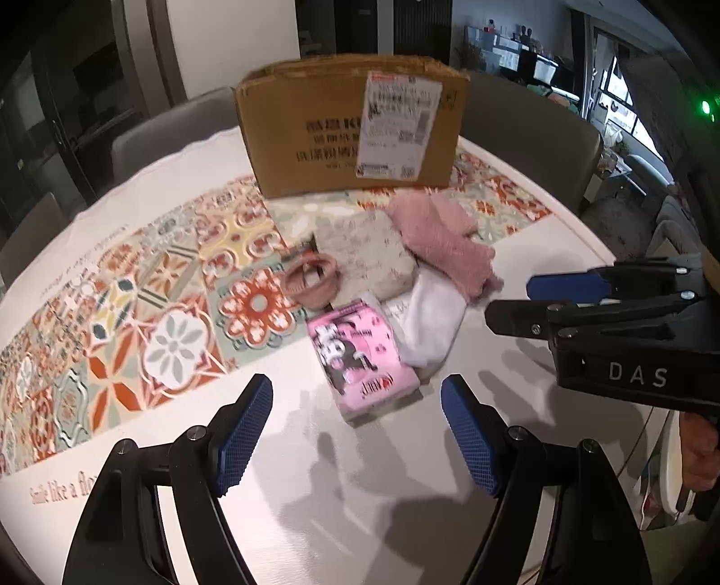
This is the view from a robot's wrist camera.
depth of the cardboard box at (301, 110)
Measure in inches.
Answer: Roughly 8.3 in from the viewpoint.
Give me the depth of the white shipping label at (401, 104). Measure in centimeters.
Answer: Its depth is about 21.3 cm.
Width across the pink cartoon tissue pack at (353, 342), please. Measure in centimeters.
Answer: The pink cartoon tissue pack at (353, 342): about 4.6 cm.
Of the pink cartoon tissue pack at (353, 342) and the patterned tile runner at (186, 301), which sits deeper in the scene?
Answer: It's the patterned tile runner.
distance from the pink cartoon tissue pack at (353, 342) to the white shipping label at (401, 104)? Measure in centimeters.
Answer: About 22.5 cm, straight-line.
